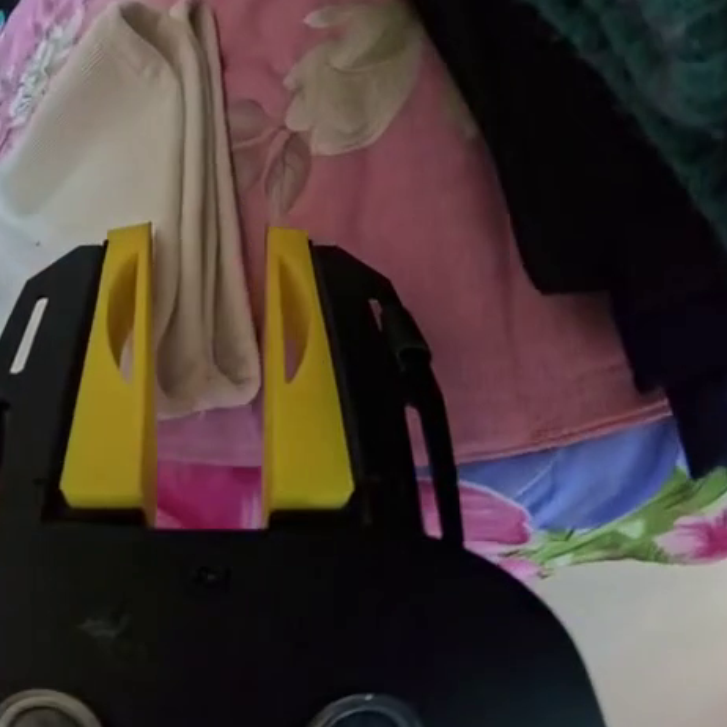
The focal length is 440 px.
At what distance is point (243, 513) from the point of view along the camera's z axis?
0.595ft

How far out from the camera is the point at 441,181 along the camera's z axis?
0.144 metres

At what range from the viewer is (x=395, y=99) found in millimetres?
152

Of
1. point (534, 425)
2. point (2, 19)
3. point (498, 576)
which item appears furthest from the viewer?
point (2, 19)

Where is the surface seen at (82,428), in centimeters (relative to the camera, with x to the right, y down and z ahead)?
(-4.4, 1.3, 6.3)

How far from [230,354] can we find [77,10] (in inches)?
18.51

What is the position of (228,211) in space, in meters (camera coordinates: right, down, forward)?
(-0.053, -0.061, 0.166)

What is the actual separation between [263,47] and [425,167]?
118 mm

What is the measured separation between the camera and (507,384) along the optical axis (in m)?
0.135

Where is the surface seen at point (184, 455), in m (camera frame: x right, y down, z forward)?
(-0.073, 0.042, 0.180)

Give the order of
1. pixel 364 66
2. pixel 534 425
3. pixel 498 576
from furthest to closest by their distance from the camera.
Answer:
pixel 364 66, pixel 534 425, pixel 498 576

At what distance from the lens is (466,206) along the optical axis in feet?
0.461

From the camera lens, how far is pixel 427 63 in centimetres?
14.7

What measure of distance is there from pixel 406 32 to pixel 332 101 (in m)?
0.044

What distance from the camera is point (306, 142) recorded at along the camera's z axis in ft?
0.546

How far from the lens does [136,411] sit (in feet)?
0.224

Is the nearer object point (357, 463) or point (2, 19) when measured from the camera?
point (357, 463)

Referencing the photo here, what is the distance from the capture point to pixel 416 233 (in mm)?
147

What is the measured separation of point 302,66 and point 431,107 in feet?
0.234

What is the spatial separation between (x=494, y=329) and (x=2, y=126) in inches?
21.29

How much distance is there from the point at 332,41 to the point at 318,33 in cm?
1.2

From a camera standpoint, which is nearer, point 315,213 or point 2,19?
point 315,213

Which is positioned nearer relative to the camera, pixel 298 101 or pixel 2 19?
pixel 298 101
